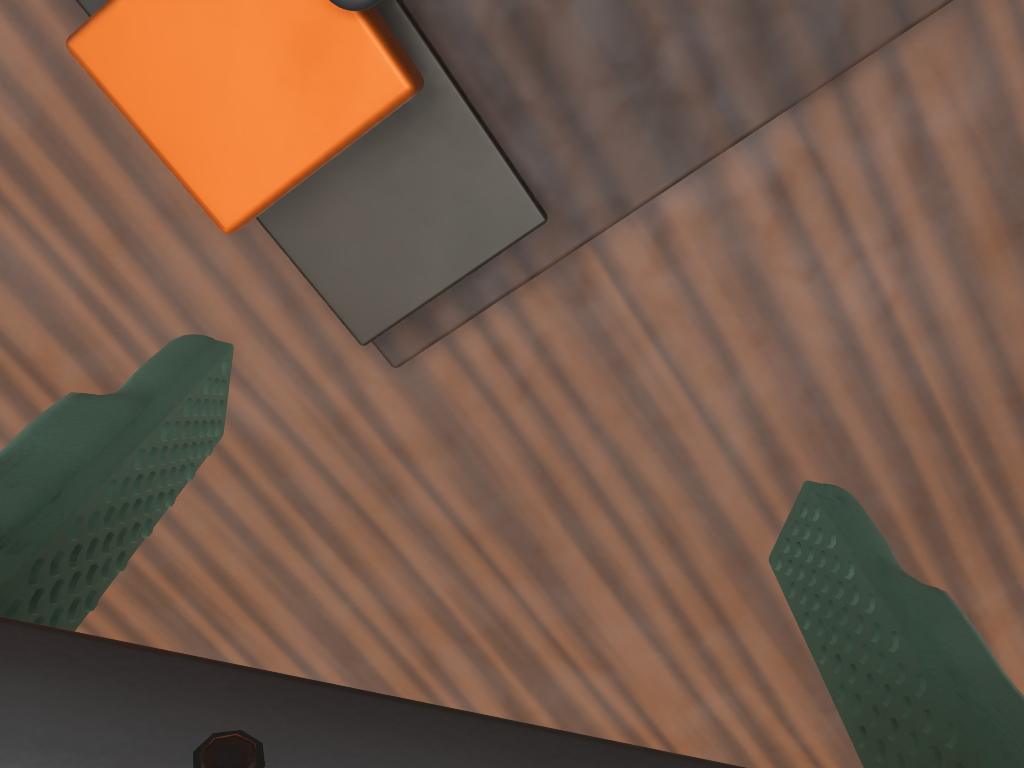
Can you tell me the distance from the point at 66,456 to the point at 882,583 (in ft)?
0.39

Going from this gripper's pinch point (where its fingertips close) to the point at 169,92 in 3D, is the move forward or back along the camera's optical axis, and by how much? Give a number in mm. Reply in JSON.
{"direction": "forward", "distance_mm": 112}

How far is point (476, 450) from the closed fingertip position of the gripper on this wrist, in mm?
246

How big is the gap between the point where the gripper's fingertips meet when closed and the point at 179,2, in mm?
201

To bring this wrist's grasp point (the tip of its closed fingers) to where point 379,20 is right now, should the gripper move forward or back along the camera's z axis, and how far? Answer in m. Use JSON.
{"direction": "forward", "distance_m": 0.115}

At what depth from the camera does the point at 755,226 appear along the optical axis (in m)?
0.35

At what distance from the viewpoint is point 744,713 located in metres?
0.47

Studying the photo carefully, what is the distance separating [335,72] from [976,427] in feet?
1.10

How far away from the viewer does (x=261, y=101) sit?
26.5 centimetres

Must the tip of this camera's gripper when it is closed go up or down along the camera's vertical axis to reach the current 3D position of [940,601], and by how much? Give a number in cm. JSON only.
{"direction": "down", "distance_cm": 2.0}

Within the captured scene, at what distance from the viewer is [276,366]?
0.38 meters

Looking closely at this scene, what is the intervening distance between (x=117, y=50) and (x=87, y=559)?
0.724ft

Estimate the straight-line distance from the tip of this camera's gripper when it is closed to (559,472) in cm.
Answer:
25.2

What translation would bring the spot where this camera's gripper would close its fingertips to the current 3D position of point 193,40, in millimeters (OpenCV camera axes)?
(-105, -127, 105)

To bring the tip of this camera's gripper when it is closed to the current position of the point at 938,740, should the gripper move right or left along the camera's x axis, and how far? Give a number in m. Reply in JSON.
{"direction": "right", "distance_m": 0.054}

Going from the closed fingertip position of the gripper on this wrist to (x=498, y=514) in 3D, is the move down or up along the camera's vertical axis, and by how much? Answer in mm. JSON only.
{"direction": "down", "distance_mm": 54}

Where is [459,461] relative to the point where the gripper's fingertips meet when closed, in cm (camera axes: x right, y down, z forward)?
(-2.7, 2.5, 24.7)

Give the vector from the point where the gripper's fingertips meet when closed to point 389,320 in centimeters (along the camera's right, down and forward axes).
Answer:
(-5.4, -4.2, 19.1)

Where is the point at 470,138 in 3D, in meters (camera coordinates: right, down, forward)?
(-0.016, -0.097, 0.311)

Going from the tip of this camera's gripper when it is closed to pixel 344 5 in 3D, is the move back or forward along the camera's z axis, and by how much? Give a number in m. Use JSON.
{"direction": "forward", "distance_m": 0.093}
